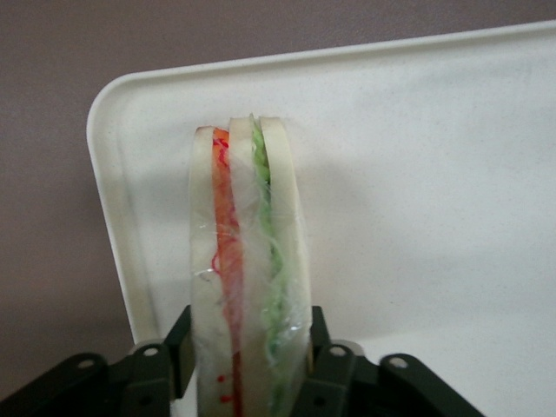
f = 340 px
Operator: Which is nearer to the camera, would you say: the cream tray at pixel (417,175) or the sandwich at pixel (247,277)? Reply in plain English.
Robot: For the cream tray at pixel (417,175) versus the sandwich at pixel (247,277), closer to the camera is the sandwich.
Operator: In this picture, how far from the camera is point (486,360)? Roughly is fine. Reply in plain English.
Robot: The camera's distance to point (486,360) comes out to 206 mm.
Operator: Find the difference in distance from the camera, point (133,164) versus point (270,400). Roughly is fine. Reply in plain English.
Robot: The depth gap between point (270,400) and the farther point (133,164) is 79 mm.
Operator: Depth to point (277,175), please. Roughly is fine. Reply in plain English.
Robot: Along the camera's viewing axis, point (277,175) is 138 mm out.
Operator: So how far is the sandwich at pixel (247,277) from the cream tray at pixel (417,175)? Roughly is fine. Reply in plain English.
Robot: Going straight from the sandwich at pixel (247,277) to the cream tray at pixel (417,175) covers 113 mm.
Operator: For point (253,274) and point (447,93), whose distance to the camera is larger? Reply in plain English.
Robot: Of the two, point (253,274) and point (447,93), the farther is point (447,93).
